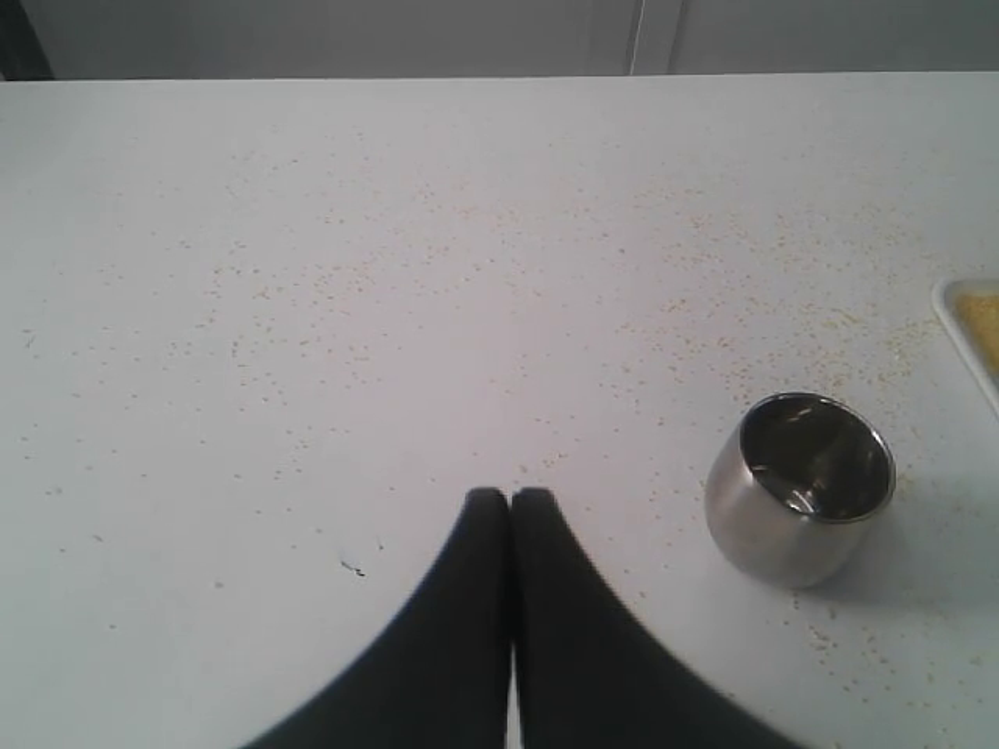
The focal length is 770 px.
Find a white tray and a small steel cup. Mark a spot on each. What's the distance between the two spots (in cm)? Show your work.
White tray: at (948, 289), depth ≈ 49.9 cm
Small steel cup: at (803, 475), depth ≈ 38.8 cm
Gap across the image ≈ 16.9 cm
Depth gap = 49.9 - 38.8 = 11.1 cm
Distance = sqrt(gap across the image^2 + depth gap^2) = sqrt(16.9^2 + 11.1^2) = 20.2 cm
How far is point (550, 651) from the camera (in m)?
0.074
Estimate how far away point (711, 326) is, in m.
0.484
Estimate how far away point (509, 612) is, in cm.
8.9
